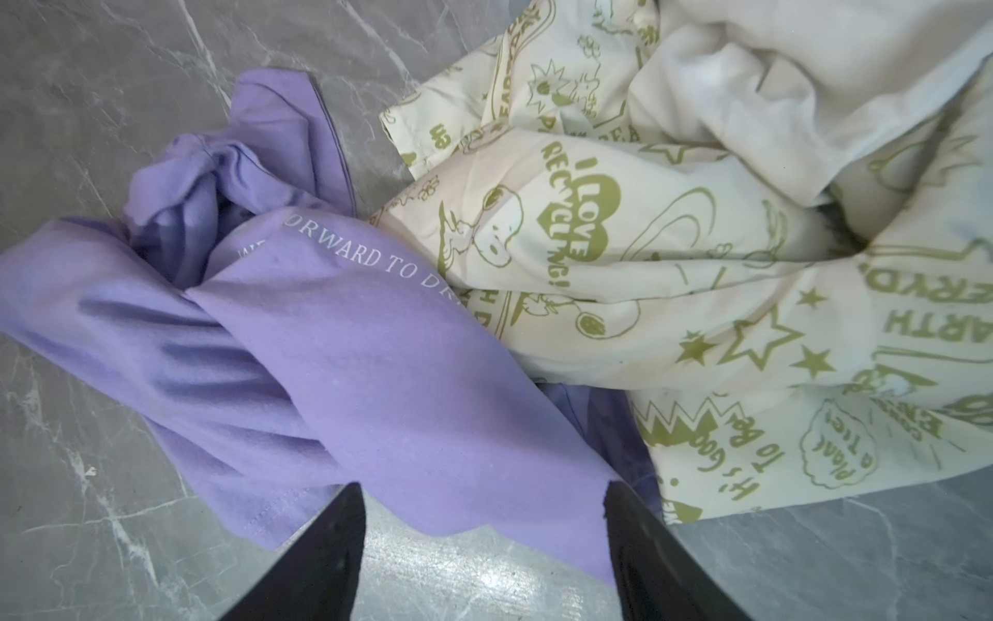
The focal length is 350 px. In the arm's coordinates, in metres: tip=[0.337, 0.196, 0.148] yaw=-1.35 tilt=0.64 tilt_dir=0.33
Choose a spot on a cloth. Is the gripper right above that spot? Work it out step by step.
Cloth: at (301, 360)
Where the gripper would land: (491, 452)
Offset right in the image ≈ -0.082 m
Offset up in the image ≈ 0.036 m
Image right, in the arm's axes = (cos(yaw), sin(yaw)) = (cos(-1.35), sin(-1.35)) = (0.219, -0.976)
Image up, in the arm's axes = (-sin(yaw), cos(yaw)) = (0.976, 0.219)
Move = offset right × image right + offset up × image up = -0.082 × (0.219, -0.976) + 0.036 × (0.976, 0.219) = (0.017, 0.088) m
Target = tip + move = (0.337, 0.196) + (0.017, 0.088) = (0.354, 0.284) m
Distance to move = √(0.017² + 0.088²) = 0.090 m
Lined up (within 0.02 m)? 0.090 ≥ 0.02, so no
